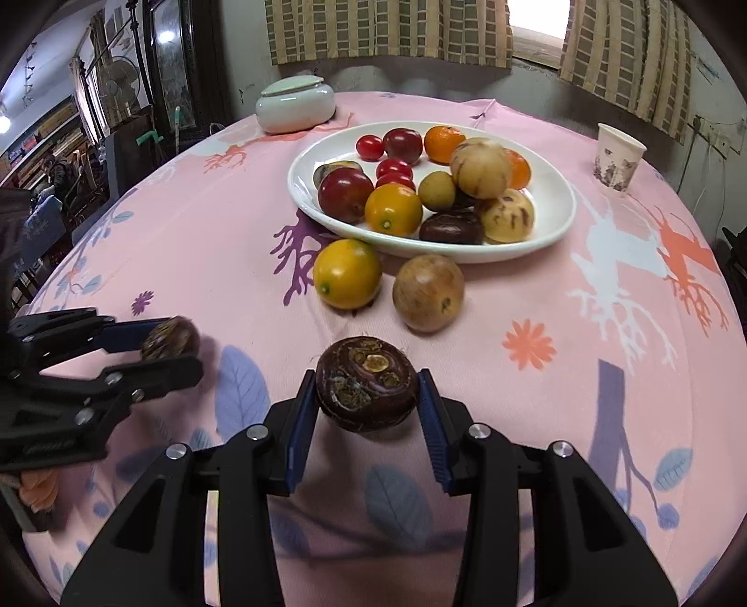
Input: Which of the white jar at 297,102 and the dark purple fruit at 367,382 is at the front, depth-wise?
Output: The dark purple fruit
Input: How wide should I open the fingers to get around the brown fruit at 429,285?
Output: 1.5in
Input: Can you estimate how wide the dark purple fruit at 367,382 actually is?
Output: 1.5in
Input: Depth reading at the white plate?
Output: 8.2in
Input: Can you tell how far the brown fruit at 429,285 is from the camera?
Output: 5.4in
